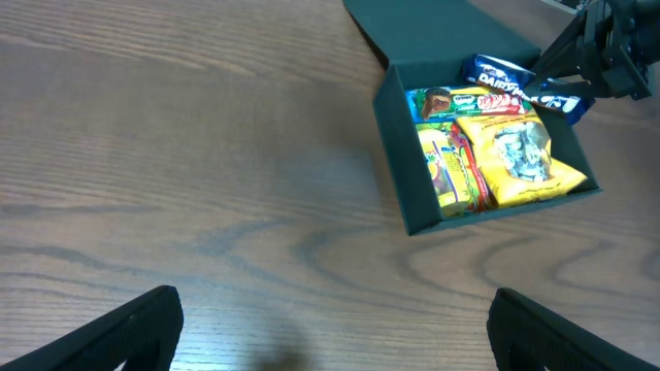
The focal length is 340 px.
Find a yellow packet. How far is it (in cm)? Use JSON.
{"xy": [526, 176], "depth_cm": 37.0}
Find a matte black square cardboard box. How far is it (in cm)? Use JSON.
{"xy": [425, 34], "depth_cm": 43.0}
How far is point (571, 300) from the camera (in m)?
0.40
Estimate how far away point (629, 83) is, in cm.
28.7
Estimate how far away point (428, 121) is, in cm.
39.5
